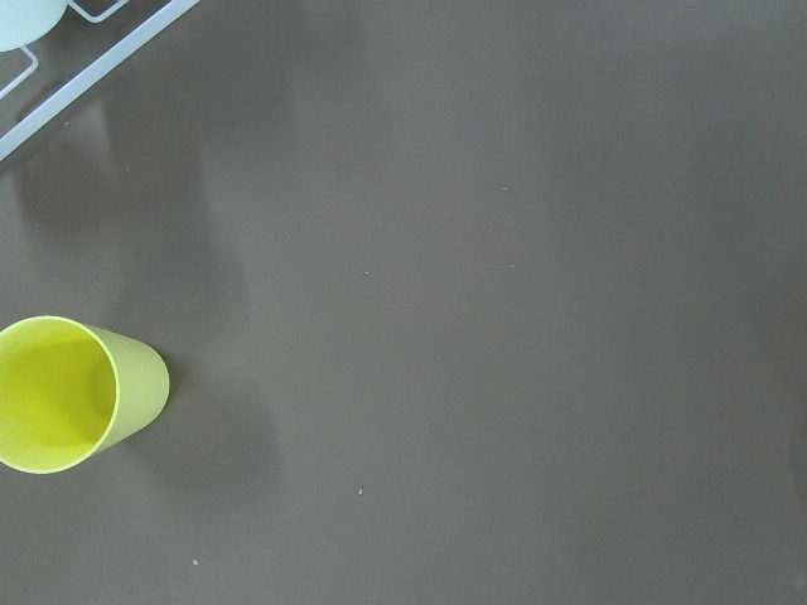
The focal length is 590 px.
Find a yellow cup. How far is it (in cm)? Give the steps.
Pixel: (71, 393)
Opposite edges: (85, 325), (85, 459)
Size in the image = 459 − 325 = 134 px
Physical size ≈ 7.0 cm
Depth = focal length × physical size ÷ size in the image = 590 × 7.0 ÷ 134 = 30.8 cm
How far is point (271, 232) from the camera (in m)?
0.362
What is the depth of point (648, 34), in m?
0.367
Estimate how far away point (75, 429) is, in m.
0.325
